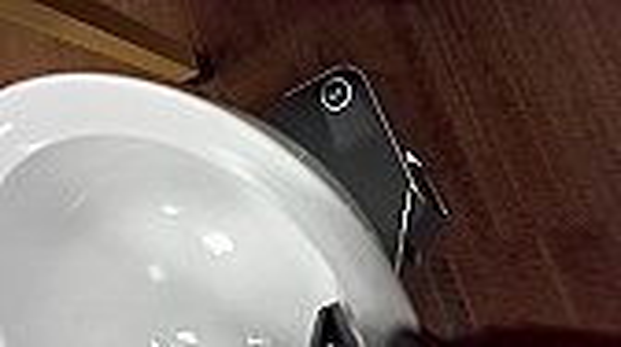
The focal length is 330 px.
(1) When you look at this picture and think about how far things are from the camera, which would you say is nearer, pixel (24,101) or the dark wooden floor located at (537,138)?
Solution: Pixel (24,101) is closer to the camera.
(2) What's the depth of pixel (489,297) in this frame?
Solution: About 72.7 cm.
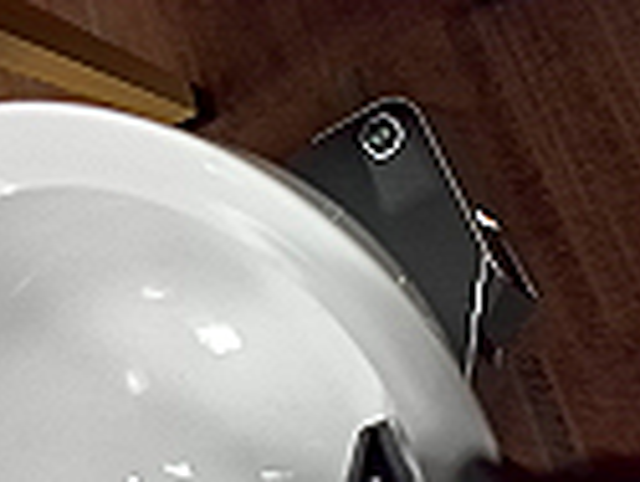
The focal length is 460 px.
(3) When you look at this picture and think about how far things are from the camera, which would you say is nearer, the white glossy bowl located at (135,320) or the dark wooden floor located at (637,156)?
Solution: The white glossy bowl is closer to the camera.
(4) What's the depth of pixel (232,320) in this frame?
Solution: About 17.9 cm.
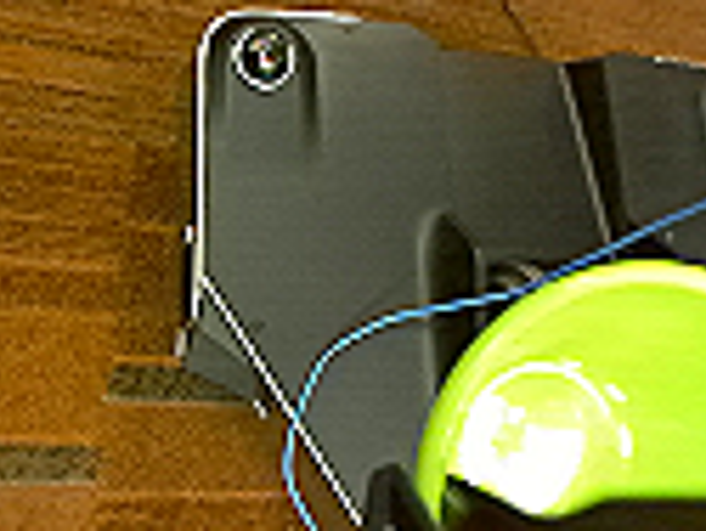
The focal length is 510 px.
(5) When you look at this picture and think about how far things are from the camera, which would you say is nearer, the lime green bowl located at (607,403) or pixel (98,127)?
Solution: The lime green bowl located at (607,403) is closer to the camera.
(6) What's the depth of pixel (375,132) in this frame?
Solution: About 47.4 cm.
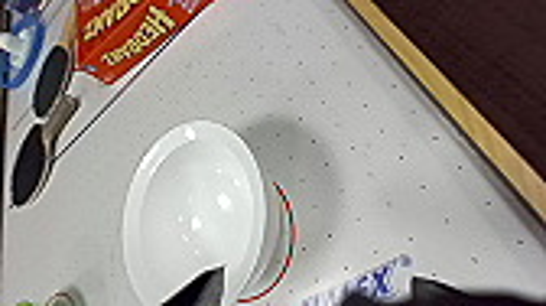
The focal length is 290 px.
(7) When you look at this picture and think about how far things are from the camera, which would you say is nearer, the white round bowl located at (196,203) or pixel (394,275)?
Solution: Pixel (394,275) is closer to the camera.
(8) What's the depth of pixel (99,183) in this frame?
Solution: About 42.1 cm.
